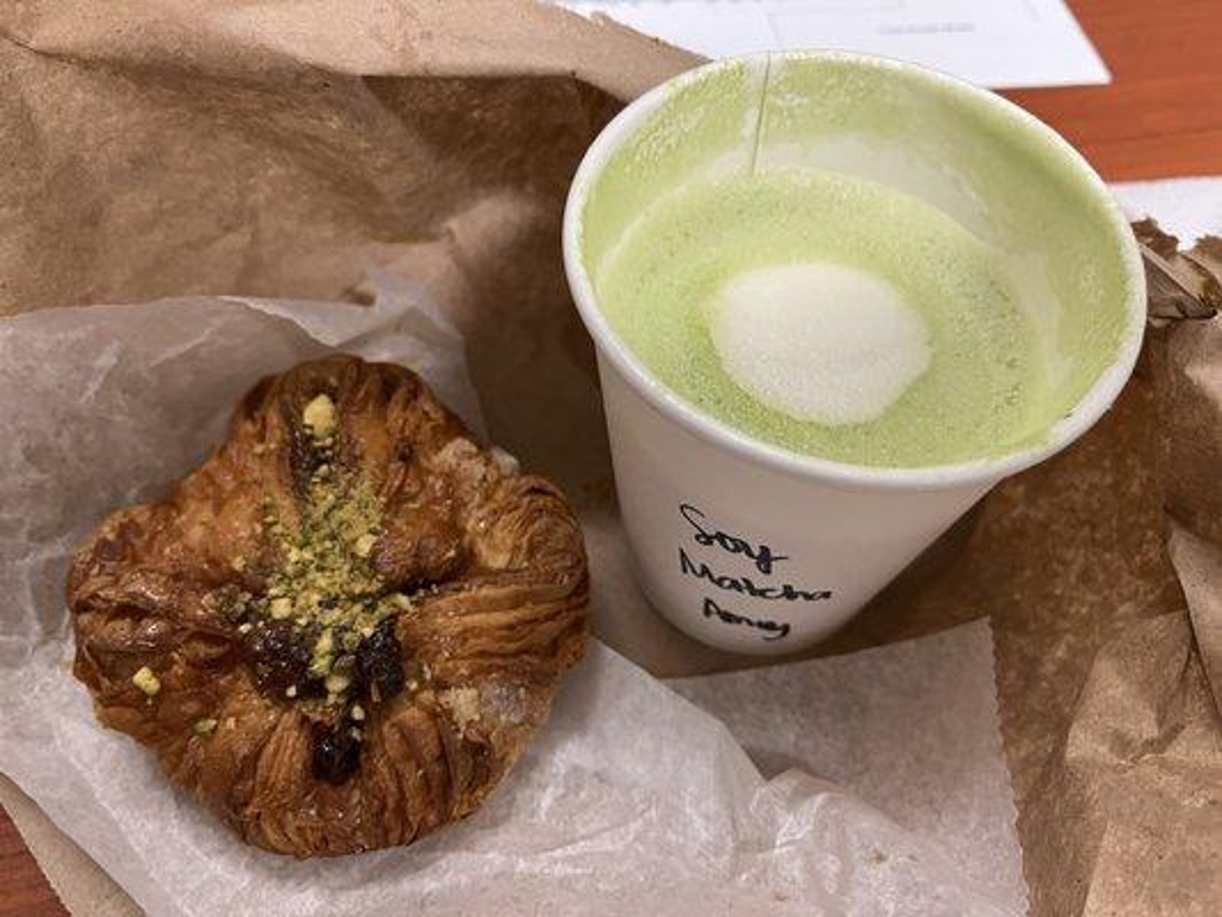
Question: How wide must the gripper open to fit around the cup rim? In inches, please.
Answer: 3.4 inches

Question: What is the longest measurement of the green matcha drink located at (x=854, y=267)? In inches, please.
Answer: 3.6 inches

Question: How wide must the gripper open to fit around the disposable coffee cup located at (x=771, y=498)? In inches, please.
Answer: 3.6 inches

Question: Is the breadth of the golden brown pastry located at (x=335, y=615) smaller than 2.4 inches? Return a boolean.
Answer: false

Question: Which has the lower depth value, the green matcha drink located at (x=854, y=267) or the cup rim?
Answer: the cup rim

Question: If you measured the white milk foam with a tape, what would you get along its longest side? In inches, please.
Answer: 1.4 inches

